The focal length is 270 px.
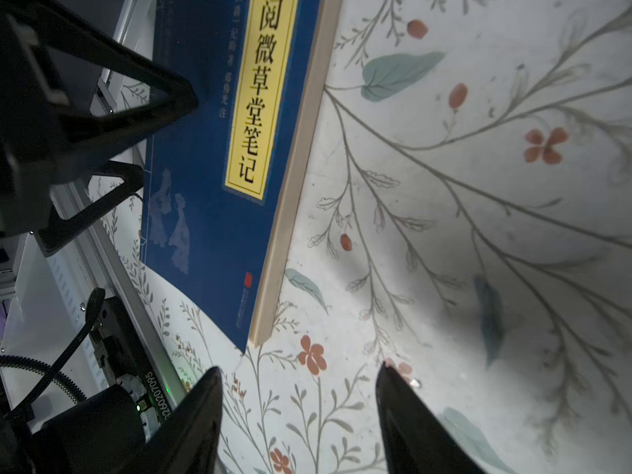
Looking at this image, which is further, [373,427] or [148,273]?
[148,273]

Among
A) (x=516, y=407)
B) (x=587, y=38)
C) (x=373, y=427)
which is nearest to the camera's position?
(x=587, y=38)

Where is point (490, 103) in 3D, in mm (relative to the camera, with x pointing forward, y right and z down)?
(97, 62, -45)

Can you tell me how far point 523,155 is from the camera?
9.5 centimetres

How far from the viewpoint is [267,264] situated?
0.141 meters

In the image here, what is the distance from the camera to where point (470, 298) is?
10.8 centimetres

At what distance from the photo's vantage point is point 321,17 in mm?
113

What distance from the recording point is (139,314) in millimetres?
234

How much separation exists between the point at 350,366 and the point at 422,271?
59 mm

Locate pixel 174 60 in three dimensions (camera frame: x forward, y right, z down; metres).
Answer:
(0.157, -0.087, -0.101)

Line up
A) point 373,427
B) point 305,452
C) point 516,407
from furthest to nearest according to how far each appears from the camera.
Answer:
point 305,452 → point 373,427 → point 516,407

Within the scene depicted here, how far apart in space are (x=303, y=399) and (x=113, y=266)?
0.719ft

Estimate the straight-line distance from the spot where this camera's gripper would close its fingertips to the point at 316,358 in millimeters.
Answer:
52

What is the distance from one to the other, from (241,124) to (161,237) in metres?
0.103

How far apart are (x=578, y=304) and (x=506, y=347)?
1.03 inches

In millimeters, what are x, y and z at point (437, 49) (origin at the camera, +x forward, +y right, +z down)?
(103, 46, -67)

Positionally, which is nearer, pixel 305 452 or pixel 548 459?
pixel 548 459

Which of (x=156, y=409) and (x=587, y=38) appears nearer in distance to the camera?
(x=587, y=38)

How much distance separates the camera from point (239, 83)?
0.134 m

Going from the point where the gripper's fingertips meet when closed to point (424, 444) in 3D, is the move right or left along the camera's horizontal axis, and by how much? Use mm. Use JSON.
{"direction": "right", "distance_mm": 29}

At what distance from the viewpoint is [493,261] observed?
0.103 m

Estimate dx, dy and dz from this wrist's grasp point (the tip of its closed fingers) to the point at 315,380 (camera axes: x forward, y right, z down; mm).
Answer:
(53, 3, 25)

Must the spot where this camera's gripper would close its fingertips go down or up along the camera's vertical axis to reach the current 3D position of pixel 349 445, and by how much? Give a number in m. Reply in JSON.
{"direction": "down", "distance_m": 0.053}

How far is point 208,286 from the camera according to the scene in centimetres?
16.5

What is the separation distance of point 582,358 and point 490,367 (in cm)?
2.7

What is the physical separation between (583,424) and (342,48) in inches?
6.39

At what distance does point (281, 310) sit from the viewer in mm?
154
